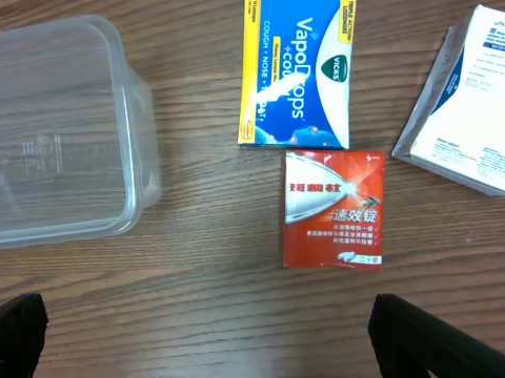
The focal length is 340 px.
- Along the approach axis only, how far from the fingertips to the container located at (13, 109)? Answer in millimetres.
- 248 millimetres.
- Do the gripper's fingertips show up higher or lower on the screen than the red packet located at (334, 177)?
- Lower.
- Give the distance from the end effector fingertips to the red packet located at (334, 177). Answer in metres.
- 0.184 metres.
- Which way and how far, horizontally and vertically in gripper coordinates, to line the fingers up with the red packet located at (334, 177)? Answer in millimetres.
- 94 millimetres to the right, 25 millimetres down.
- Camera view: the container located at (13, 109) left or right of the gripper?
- Left.
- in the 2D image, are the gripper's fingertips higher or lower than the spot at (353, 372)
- Higher.
